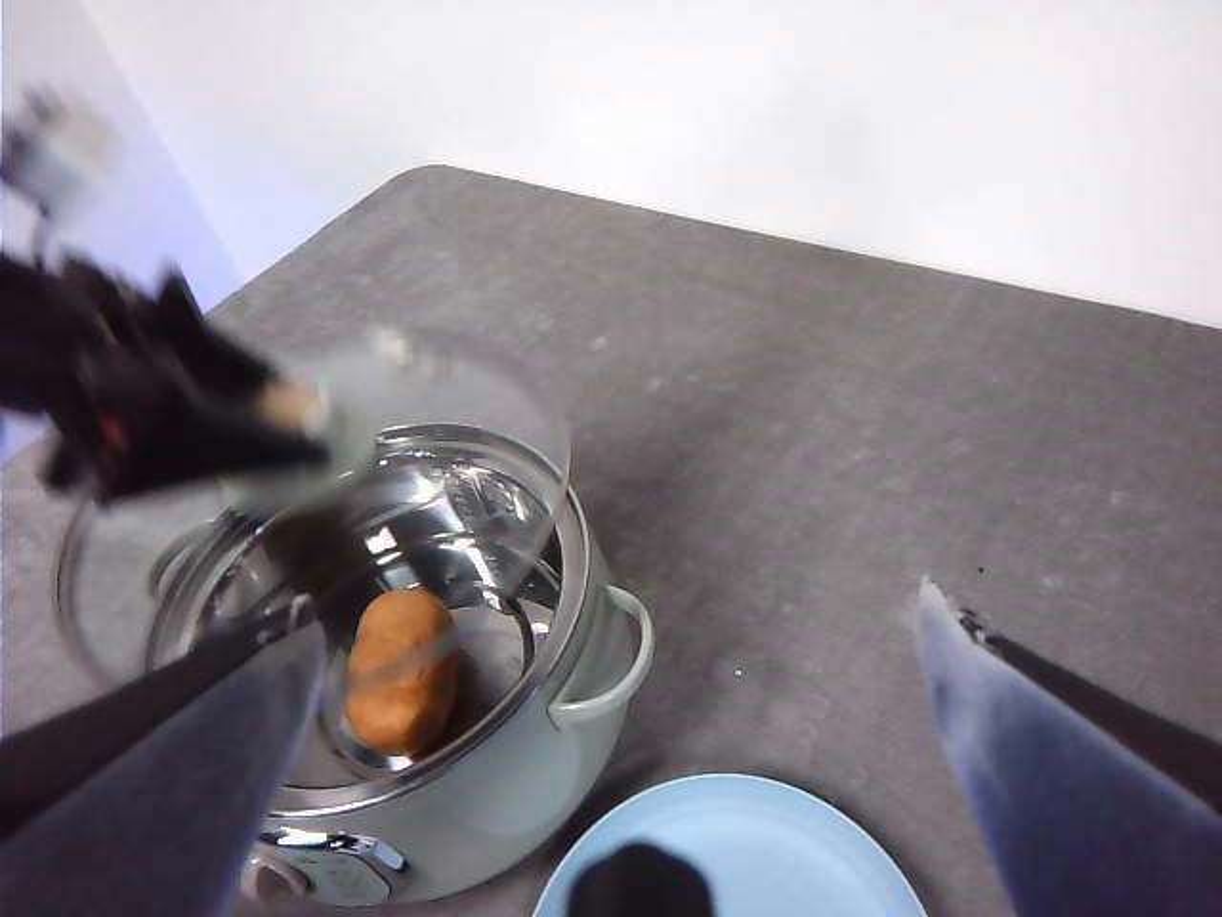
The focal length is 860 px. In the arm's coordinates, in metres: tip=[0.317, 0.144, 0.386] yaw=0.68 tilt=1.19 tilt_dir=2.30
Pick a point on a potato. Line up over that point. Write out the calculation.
Potato: at (403, 665)
Spot straight below the gripper: below the image
Error right in the image: about -0.146 m
Error up in the image: about 0.174 m
Image right, in the arm's axes = (cos(yaw), sin(yaw)) = (cos(0.68), sin(0.68)) = (0.778, 0.629)
Image up, in the arm's axes = (-sin(yaw), cos(yaw)) = (-0.629, 0.778)
Move = error right * image right + error up * image up = -0.146 * (0.778, 0.629) + 0.174 * (-0.629, 0.778) = (-0.223, 0.044) m
New position = tip + move = (0.317, 0.144) + (-0.223, 0.044) = (0.094, 0.188) m
Length of the move = sqrt((-0.223)^2 + 0.044^2) = 0.227 m
Lined up already (within 0.02 m)? 0.227 >= 0.02, so no
